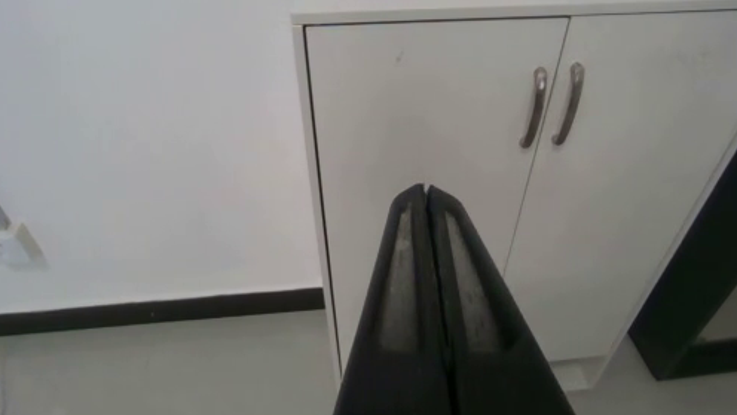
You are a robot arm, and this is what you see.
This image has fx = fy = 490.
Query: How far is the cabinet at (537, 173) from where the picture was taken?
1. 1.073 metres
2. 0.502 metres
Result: 2
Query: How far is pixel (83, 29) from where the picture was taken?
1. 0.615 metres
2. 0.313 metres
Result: 1
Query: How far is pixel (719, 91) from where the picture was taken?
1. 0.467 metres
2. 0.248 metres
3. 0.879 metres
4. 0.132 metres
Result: 1
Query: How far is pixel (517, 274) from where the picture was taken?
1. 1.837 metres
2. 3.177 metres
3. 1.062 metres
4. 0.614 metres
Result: 4
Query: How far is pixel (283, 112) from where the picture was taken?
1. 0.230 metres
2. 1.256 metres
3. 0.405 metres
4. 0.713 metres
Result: 4
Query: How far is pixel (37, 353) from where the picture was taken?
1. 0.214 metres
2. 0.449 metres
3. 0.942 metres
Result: 3
